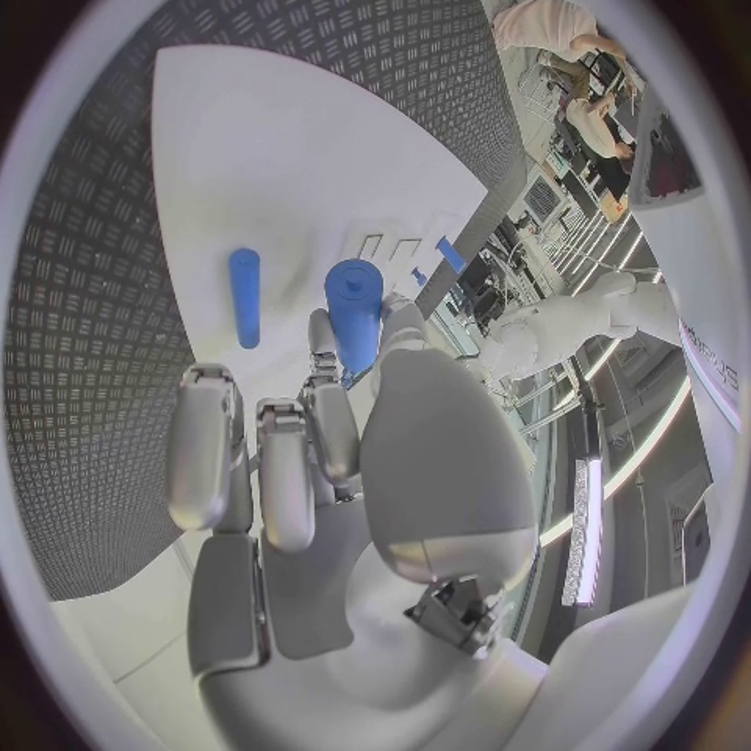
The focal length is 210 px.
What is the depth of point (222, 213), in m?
0.07
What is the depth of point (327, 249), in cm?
13.0
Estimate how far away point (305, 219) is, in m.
0.10
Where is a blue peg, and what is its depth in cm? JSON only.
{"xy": [243, 293], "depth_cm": 8.7}
